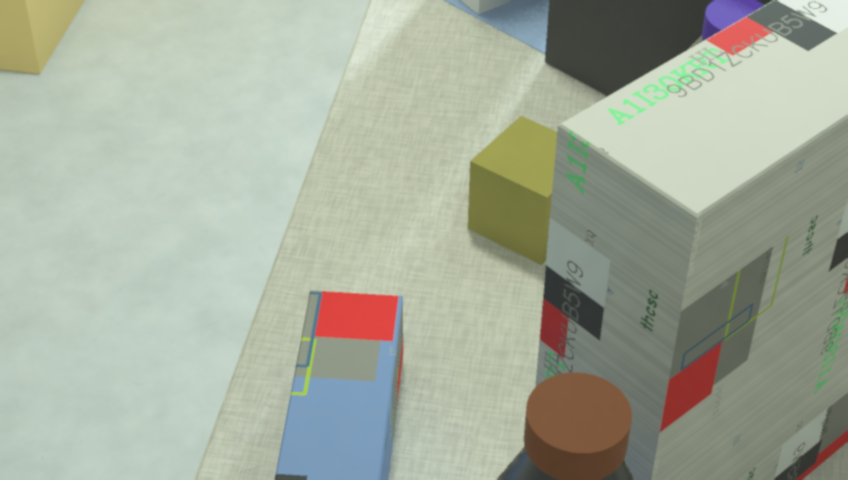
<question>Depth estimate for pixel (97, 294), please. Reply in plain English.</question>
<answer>The camera is 73.9 inches from pixel (97, 294).</answer>
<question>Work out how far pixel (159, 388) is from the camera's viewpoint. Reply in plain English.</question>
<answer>About 69.4 inches.</answer>
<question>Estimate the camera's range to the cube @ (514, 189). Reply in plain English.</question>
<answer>Estimated at 27.5 inches.</answer>
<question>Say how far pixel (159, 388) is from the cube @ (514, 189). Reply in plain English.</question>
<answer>About 44.8 inches.</answer>
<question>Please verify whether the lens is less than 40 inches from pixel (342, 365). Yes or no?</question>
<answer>yes</answer>
